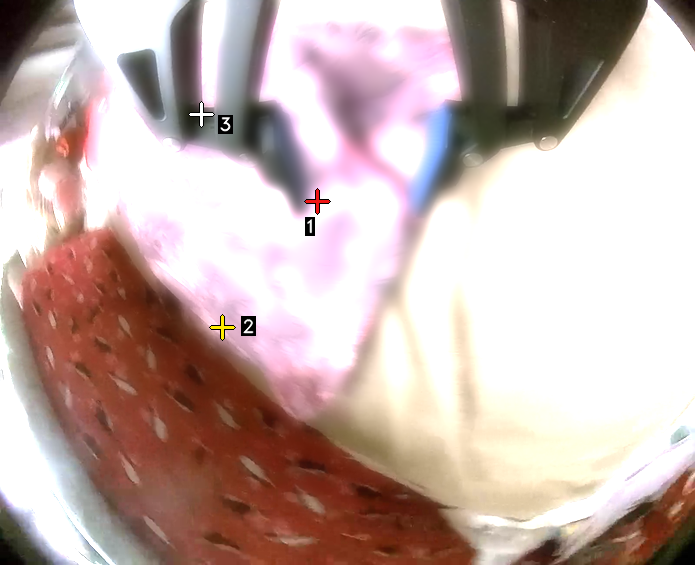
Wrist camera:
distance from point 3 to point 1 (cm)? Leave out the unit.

7.6

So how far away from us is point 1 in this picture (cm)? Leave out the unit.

13.2

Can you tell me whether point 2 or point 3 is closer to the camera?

point 3

